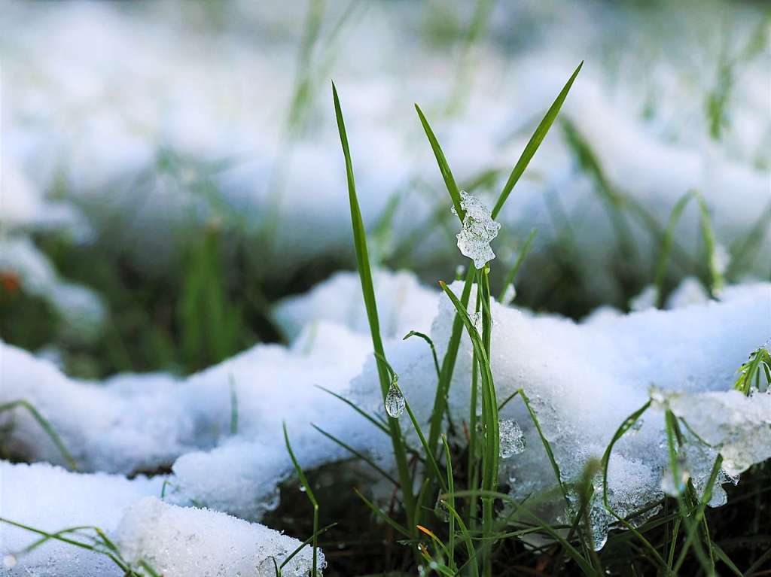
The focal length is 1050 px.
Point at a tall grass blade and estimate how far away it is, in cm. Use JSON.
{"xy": [373, 308], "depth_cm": 22.5}
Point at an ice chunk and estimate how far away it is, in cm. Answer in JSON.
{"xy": [476, 230], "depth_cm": 20.4}
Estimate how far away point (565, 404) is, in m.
0.224
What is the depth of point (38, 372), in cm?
29.1
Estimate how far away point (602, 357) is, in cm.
24.9
